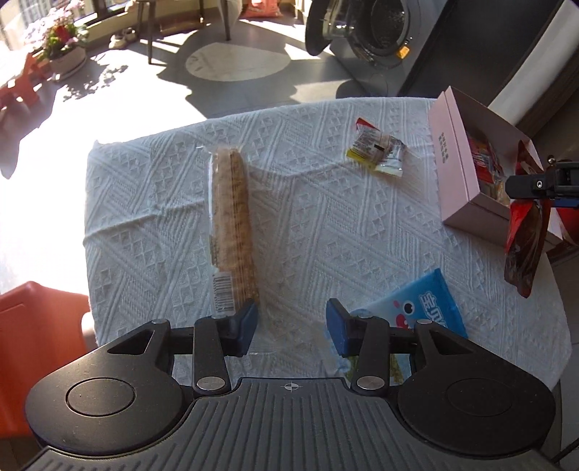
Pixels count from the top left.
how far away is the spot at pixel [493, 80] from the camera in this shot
roughly 56.5 centimeters
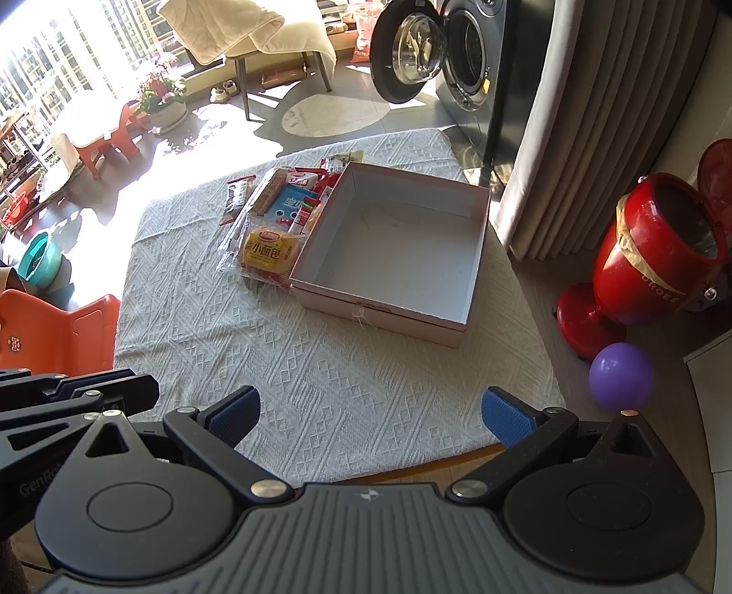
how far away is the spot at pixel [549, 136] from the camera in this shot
roughly 59.3 centimeters
